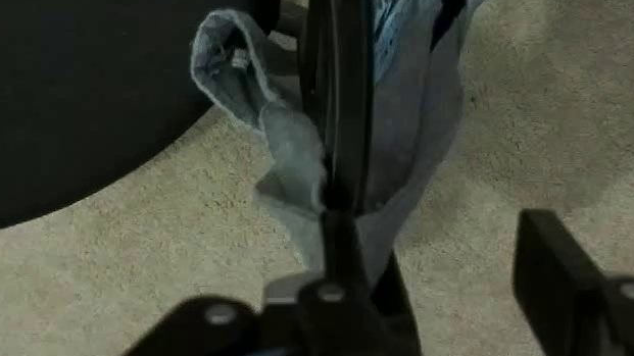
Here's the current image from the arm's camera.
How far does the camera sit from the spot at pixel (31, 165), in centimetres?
Relative to the camera, the spot at pixel (31, 165) sits at a depth of 70.2 centimetres.
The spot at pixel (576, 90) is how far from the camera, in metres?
In camera coordinates, the spot at pixel (576, 90) has a depth of 1.093 metres.
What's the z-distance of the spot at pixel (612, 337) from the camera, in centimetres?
From the viewpoint of this photo, the spot at pixel (612, 337) is 11.5 centimetres away.
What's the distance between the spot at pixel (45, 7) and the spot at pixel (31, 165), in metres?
In the real scene, the spot at pixel (45, 7) and the spot at pixel (31, 165) are separated by 0.157 metres, point to point.
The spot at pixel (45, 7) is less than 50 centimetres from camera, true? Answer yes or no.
no
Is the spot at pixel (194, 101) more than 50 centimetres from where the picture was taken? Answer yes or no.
yes
